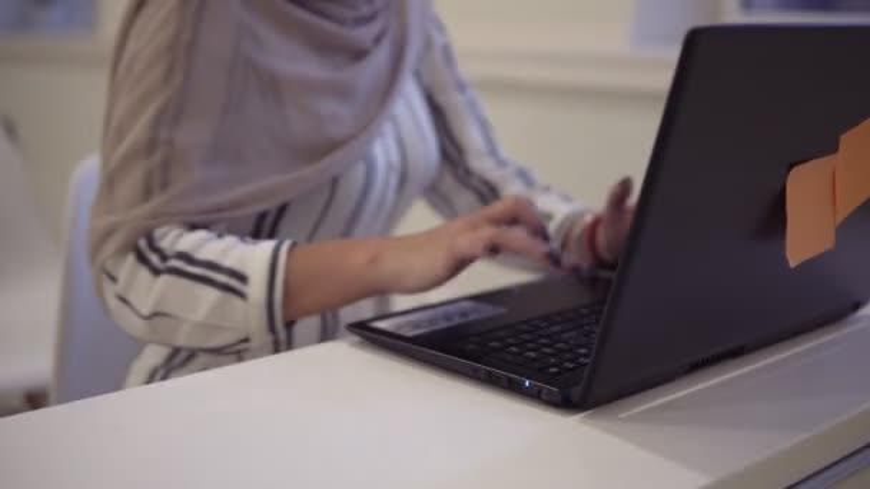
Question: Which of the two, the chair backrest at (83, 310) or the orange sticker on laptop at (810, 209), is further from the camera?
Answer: chair backrest

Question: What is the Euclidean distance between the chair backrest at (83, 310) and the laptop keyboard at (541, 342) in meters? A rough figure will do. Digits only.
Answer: 0.8

